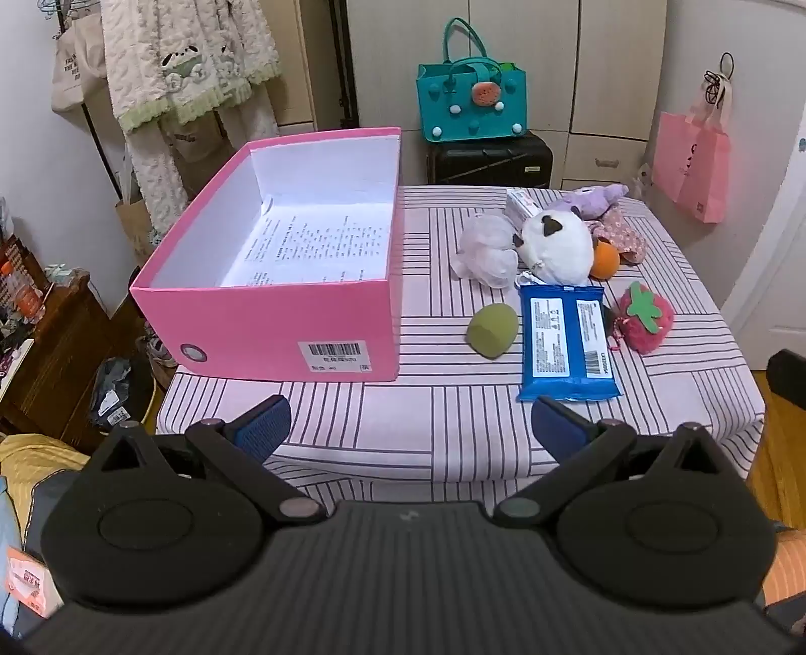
depth to the white plush at pixel (558, 255): 0.337 metres
width across the green sponge: 0.040 metres
measured depth of the orange ball at pixel (605, 253): 0.359 metres
straight-line distance the blue wipes pack at pixel (566, 353) to the green sponge at pixel (491, 333): 0.068 metres
the green sponge depth value: 0.298 metres
